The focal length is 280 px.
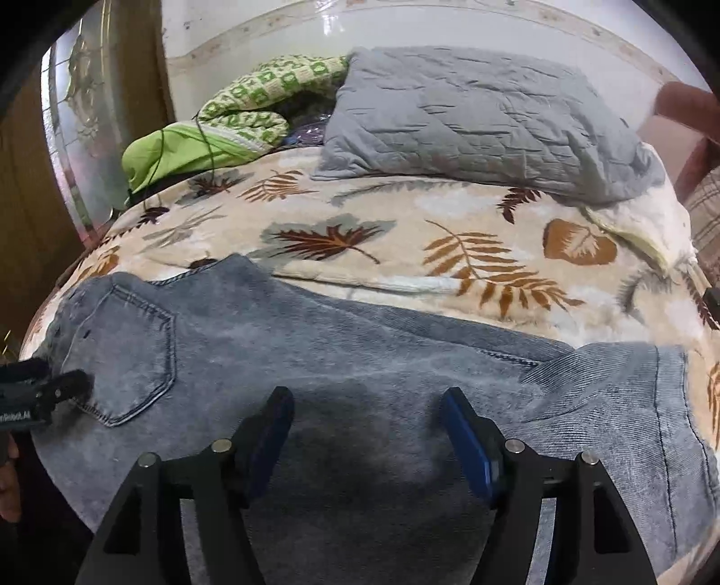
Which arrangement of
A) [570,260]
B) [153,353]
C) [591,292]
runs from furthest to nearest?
[570,260], [591,292], [153,353]

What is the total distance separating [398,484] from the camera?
10.1cm

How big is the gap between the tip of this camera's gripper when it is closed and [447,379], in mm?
44

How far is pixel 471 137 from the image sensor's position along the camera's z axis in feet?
1.082

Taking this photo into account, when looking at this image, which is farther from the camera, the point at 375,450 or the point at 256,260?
the point at 256,260

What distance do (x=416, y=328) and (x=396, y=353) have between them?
24 mm

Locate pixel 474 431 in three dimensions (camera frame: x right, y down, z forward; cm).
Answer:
(3.6, 3.7, 8.0)

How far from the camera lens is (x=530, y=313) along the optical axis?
0.574ft

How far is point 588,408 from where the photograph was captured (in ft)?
0.343

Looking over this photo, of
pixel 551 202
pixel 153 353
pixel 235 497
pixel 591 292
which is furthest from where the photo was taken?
pixel 551 202

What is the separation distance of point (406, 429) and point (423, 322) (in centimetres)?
7.7

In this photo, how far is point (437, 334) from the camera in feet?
0.559

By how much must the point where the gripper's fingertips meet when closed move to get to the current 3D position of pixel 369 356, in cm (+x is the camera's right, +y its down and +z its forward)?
(0.1, -1.4, 3.3)

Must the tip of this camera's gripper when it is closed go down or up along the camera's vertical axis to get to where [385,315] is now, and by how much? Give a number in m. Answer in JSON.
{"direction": "up", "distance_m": 0.038}

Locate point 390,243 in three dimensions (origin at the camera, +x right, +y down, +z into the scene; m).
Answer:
(0.026, -0.073, 0.267)

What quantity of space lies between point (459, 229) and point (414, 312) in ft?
0.519

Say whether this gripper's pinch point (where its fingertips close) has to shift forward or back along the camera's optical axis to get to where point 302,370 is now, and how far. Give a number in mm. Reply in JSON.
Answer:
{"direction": "forward", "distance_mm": 27}

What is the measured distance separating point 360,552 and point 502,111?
51.8 cm

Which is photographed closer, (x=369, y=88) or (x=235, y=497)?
(x=235, y=497)

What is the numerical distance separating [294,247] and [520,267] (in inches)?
8.88

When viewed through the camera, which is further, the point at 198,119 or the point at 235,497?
the point at 198,119

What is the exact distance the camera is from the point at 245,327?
0.580ft

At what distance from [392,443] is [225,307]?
0.152 meters

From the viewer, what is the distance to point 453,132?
33.4 cm

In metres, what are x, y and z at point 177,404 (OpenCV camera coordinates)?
(-0.112, 0.052, 0.131)

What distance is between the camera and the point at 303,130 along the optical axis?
1.814 ft

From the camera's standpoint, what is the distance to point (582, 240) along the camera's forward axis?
27.5 cm
